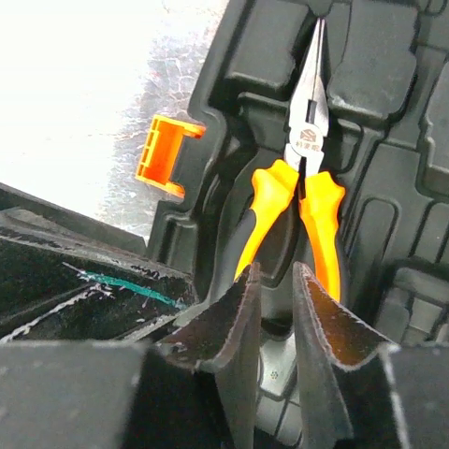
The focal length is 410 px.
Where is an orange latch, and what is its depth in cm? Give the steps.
Pixel: (167, 130)
Edge pixels: (158, 187), (180, 121)
Size in the image = √((180 − 158)² + (187 − 121)²) = 70 px
Physical size ≈ 3.4 cm
Depth = focal length × physical size / size in the image = 410 × 3.4 / 70 = 19.9 cm
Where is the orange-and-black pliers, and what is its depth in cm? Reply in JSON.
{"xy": [275, 180], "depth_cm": 17.3}
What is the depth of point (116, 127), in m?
0.235
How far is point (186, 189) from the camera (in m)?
0.188
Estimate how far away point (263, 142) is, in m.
0.201
